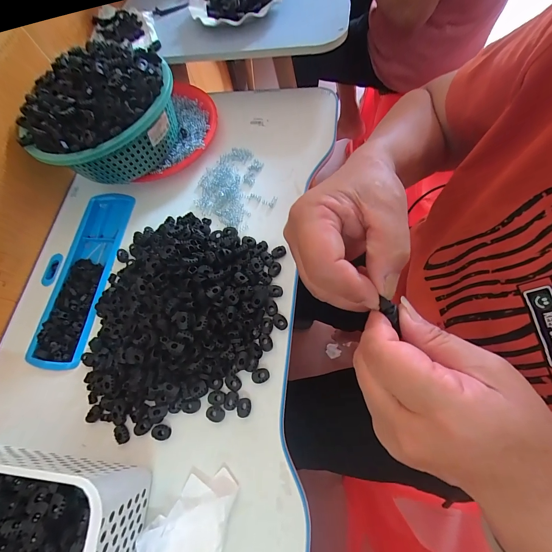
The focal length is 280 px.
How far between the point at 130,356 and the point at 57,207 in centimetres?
37.6

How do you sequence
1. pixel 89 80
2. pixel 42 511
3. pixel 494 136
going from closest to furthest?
pixel 494 136 < pixel 42 511 < pixel 89 80

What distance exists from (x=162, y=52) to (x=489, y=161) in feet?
2.313

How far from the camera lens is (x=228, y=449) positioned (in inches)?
13.21

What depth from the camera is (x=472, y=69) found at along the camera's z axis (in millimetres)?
260

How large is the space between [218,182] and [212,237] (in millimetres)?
111

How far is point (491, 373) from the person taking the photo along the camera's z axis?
139mm

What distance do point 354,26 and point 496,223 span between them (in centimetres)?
74.2

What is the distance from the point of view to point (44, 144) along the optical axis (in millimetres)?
411

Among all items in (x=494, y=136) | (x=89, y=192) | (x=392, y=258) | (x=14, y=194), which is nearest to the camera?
(x=392, y=258)

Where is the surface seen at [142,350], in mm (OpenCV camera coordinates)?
(-168, 94, 354)

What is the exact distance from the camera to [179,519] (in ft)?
1.008

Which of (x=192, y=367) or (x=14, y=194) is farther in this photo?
(x=14, y=194)

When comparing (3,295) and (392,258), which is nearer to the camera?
(392,258)

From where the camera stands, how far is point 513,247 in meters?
0.226

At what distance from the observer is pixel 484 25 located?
2.218ft

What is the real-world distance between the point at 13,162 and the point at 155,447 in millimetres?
506

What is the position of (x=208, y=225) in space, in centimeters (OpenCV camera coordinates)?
(-11.0, -8.3, 46.3)

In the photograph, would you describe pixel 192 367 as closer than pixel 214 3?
Yes

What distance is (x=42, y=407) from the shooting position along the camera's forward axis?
39.8 centimetres

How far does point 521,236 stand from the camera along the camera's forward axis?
0.222 m

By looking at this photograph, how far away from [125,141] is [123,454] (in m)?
0.419

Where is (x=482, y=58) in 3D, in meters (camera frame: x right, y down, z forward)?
(0.189, -0.200, 0.259)
